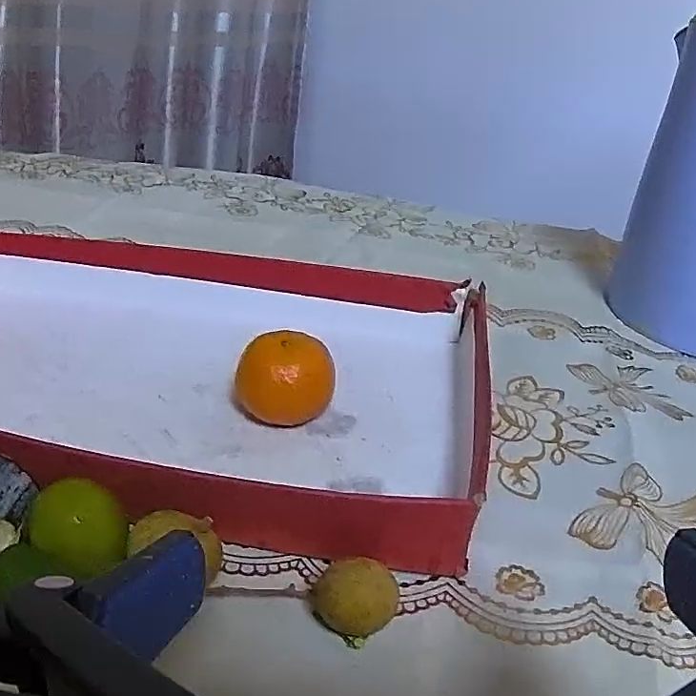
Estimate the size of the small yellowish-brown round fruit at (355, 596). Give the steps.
Actual size ≈ 2.5 cm
Edge pixels: (327, 568), (386, 627)
Size in pixels = √((386 − 327)² + (627 − 568)²) = 83 px
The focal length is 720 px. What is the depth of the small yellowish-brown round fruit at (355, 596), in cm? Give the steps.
Distance = focal length × actual size ÷ size in pixels = 720 × 2.5 ÷ 83 = 21.7 cm
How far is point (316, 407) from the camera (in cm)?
29.8
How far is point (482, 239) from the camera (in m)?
0.61
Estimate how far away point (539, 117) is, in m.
1.13
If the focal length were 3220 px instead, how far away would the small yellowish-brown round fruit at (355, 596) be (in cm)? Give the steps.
Distance = focal length × actual size ÷ size in pixels = 3220 × 2.5 ÷ 83 = 97.0 cm
